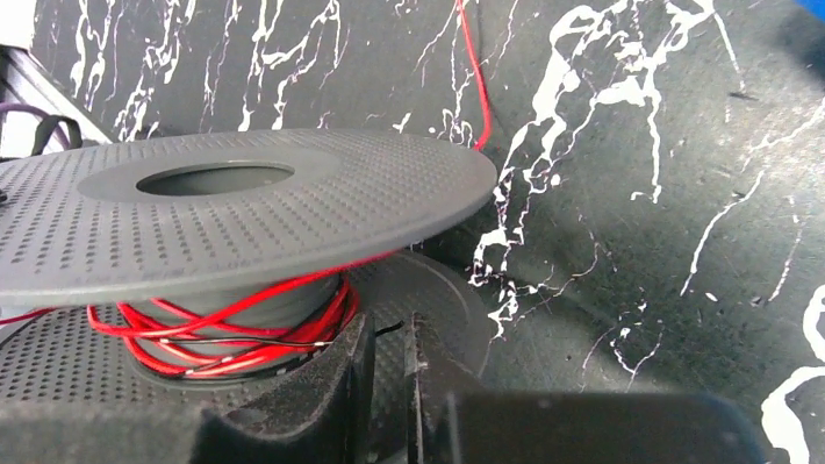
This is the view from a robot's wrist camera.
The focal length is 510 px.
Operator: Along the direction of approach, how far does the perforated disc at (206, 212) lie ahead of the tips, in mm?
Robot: It's 17 mm.
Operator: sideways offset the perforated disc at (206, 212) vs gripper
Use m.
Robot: Maybe 0.049 m to the left.
